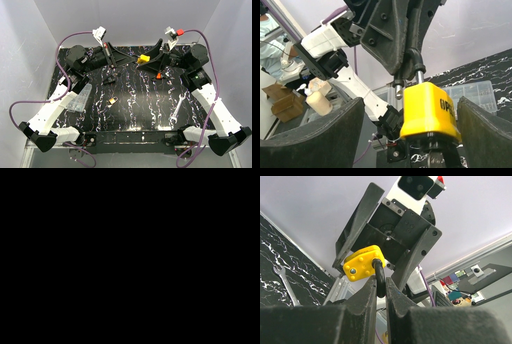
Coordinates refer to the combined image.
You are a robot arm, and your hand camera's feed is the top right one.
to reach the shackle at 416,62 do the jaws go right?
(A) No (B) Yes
B
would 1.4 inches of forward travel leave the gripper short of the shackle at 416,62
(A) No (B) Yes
A
